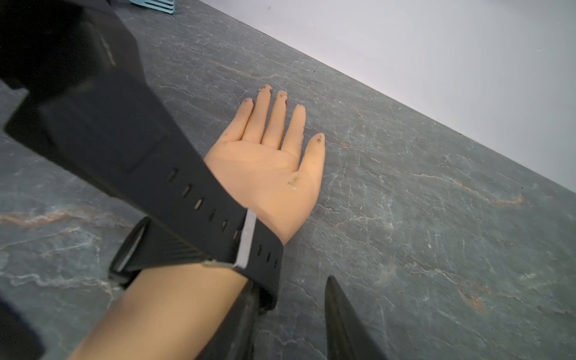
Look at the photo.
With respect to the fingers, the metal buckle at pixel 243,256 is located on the left.
